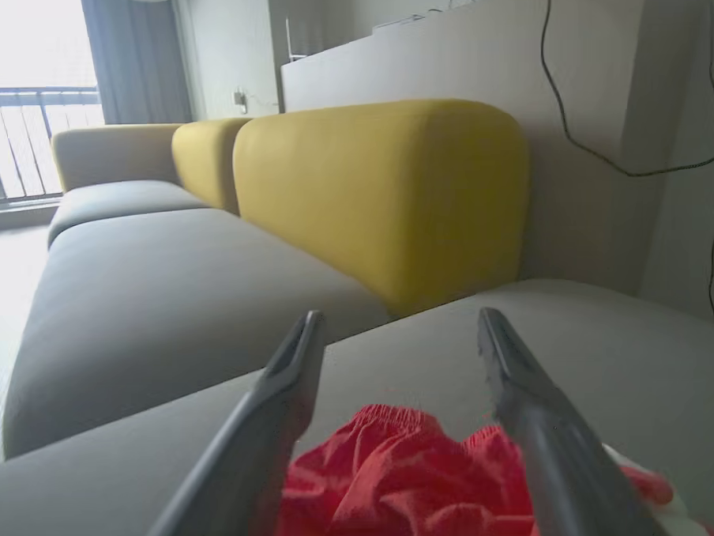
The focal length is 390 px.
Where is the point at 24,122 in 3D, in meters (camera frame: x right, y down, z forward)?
(-2.491, -1.090, 3.135)

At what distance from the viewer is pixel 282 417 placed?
0.076 meters

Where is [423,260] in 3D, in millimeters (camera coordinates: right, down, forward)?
(128, -14, 723)

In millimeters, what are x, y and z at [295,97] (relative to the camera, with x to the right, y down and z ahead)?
(-258, -739, 1753)

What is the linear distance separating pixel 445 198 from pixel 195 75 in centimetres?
297.8

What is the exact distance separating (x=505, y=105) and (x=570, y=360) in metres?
0.634

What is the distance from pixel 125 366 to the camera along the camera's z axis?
1.744ft

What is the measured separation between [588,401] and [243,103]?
2326 mm

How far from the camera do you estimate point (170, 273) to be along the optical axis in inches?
32.11

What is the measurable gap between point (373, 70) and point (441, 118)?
663mm

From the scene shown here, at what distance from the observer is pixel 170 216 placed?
1373 millimetres

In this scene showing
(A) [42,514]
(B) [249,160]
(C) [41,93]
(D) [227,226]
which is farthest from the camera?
(C) [41,93]

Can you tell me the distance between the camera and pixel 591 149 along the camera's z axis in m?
0.690

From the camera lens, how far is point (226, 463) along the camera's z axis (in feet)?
0.218

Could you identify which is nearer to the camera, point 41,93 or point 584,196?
point 584,196

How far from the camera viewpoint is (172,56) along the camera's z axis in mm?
3338

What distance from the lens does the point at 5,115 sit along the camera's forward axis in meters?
3.072

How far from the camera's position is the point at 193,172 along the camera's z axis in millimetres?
2125

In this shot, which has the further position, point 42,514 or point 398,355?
point 398,355

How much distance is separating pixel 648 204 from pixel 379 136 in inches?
22.96

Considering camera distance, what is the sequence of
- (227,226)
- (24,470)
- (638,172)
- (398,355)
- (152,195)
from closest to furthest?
1. (24,470)
2. (398,355)
3. (638,172)
4. (227,226)
5. (152,195)

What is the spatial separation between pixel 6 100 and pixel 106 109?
0.653 metres

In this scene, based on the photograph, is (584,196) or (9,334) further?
(9,334)
